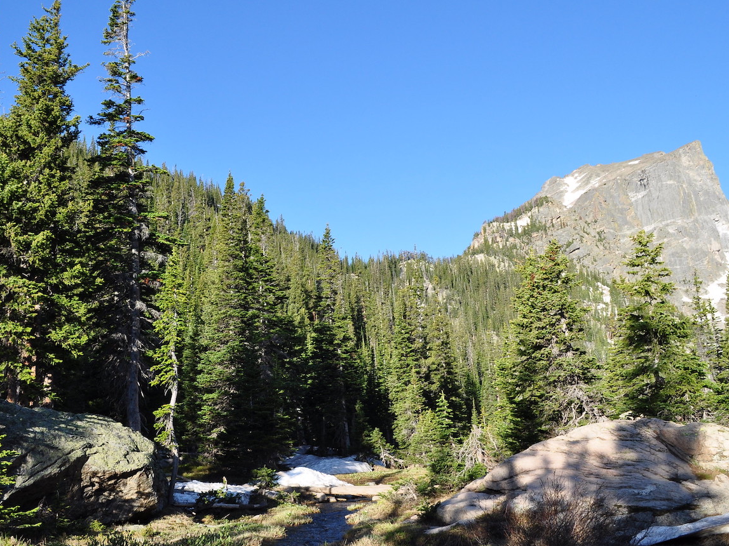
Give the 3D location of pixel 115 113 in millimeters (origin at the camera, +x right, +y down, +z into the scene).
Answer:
(-12020, -7645, 25105)

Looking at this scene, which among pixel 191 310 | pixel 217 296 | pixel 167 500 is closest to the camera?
pixel 167 500

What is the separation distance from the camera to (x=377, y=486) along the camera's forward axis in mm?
36954

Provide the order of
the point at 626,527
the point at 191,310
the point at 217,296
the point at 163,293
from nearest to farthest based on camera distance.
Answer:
1. the point at 626,527
2. the point at 163,293
3. the point at 217,296
4. the point at 191,310

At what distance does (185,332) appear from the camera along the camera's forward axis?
42519 millimetres

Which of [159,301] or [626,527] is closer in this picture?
[626,527]

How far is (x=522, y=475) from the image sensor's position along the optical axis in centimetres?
1728

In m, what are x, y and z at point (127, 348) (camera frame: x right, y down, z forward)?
(-10.99, 3.52, 23.82)

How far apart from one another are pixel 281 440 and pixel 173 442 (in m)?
9.93

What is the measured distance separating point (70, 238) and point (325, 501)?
2040cm

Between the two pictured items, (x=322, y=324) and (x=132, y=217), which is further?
(x=322, y=324)

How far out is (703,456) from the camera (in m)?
18.4

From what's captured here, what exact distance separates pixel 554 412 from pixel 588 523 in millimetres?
16150

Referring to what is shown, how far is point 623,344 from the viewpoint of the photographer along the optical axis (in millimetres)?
28217

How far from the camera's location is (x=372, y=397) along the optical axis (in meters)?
64.7

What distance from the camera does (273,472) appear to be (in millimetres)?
31630

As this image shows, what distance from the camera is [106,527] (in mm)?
16806

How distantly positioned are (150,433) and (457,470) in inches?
927

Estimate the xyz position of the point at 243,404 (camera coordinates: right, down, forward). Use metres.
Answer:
(-7.85, 8.50, 33.75)

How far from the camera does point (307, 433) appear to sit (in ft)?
198

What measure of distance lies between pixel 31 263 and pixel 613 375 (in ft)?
95.6

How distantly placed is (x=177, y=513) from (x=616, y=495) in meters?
15.8
